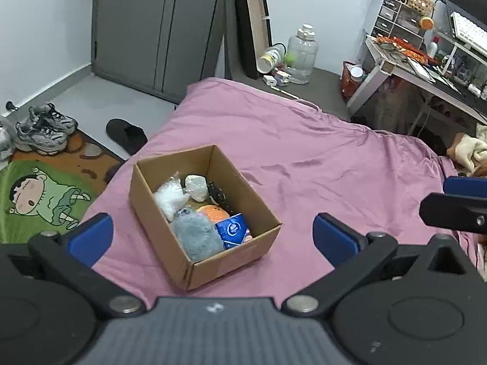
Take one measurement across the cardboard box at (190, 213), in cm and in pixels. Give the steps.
Real span ≈ 18.3 cm
Edges: (148, 236), (248, 184)
Span in the image = √((248 − 148)² + (236 − 184)²) = 113 px
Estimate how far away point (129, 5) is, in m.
1.488
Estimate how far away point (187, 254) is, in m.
0.395
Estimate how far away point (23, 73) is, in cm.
124.4
